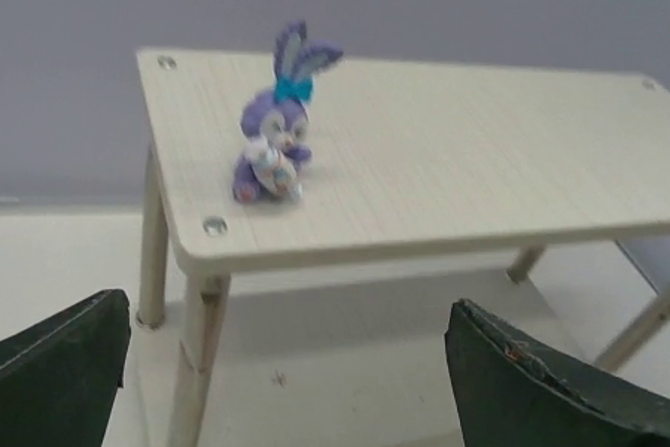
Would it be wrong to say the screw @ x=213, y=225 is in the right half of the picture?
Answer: yes
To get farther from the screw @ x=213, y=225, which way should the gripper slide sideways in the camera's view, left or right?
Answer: right
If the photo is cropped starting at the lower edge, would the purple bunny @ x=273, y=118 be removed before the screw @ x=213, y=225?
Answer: no
